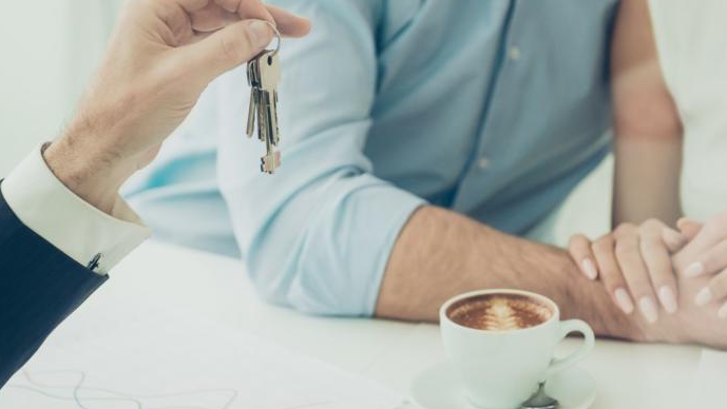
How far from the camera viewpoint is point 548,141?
1.47 metres

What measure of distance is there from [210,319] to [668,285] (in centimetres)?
38

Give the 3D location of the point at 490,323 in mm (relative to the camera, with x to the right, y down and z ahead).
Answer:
(91, 86, 916)

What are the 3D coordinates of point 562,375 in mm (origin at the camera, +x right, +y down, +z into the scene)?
(148, 128, 945)

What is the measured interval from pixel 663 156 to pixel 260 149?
18.3 inches

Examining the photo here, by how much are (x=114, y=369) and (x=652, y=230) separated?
0.48m

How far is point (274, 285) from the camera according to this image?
1131 millimetres

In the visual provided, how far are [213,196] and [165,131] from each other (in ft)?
2.04

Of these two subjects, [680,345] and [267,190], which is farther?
[267,190]

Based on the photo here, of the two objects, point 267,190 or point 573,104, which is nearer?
point 267,190

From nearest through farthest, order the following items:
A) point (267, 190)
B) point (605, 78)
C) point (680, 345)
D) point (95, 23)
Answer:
1. point (680, 345)
2. point (267, 190)
3. point (605, 78)
4. point (95, 23)

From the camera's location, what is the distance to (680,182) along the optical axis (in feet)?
4.55

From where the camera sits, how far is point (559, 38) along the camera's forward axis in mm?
1412

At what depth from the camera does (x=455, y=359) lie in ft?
2.93

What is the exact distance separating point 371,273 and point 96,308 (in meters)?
0.25

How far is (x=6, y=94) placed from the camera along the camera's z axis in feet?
6.06

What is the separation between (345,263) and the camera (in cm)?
112

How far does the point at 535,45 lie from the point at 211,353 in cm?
60

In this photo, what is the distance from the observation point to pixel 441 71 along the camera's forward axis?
1392mm

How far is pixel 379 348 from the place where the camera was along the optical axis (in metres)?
1.03

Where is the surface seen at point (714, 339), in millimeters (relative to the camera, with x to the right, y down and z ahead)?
(278, 107, 1012)

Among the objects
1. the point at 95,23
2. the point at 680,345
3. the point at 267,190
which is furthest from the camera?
the point at 95,23

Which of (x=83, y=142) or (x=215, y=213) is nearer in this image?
(x=83, y=142)
